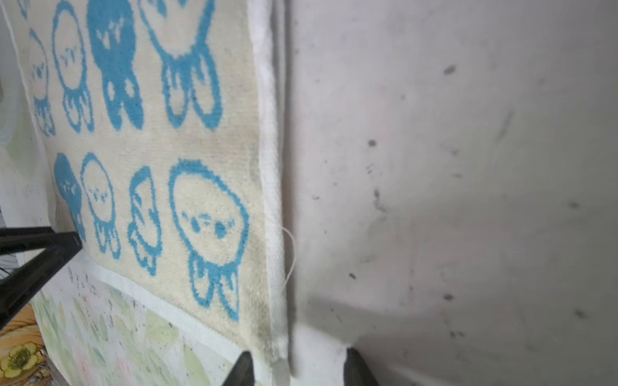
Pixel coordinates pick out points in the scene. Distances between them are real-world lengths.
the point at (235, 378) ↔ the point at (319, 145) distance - 6.9 centimetres.
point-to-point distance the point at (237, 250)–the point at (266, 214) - 2.4 centimetres.
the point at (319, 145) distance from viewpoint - 8.4 centimetres.
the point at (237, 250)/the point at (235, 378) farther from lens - The point at (237, 250).
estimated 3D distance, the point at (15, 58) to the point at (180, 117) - 26.0 centimetres.
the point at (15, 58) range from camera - 24.0 centimetres.
